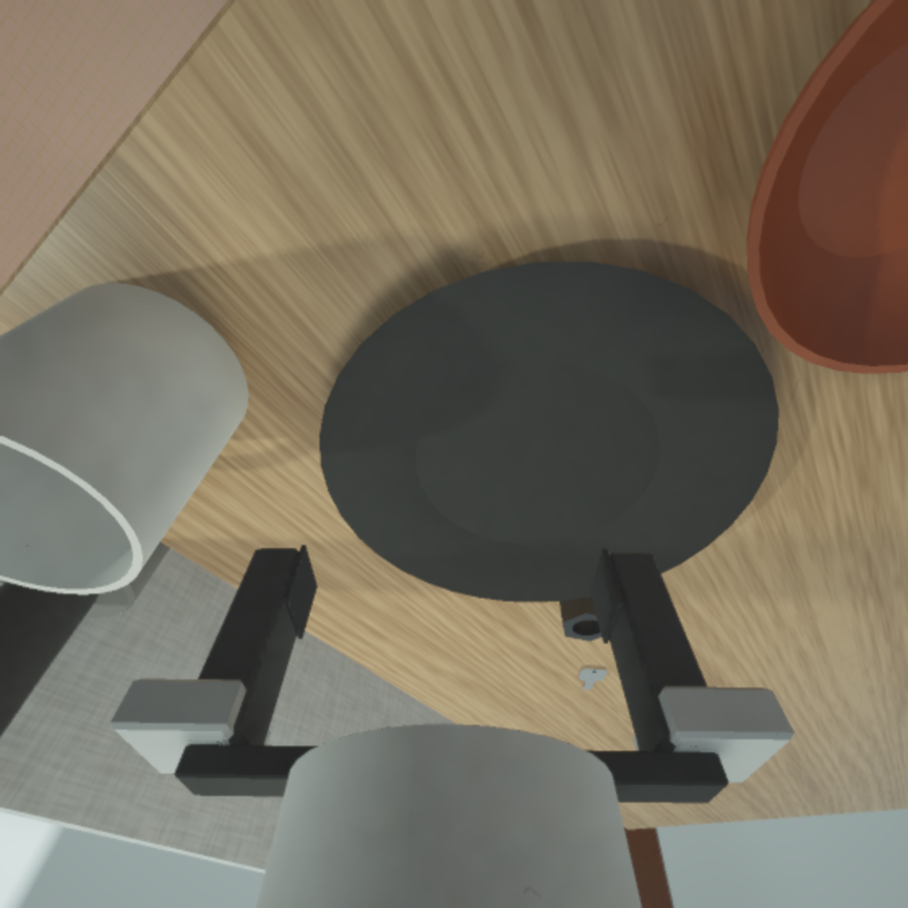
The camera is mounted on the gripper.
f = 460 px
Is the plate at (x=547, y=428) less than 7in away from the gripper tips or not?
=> yes
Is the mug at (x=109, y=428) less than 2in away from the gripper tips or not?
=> no
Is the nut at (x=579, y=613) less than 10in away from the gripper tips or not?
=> yes
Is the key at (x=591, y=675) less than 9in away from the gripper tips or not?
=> no
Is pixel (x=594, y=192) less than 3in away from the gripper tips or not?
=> no
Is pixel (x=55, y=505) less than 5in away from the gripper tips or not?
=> no
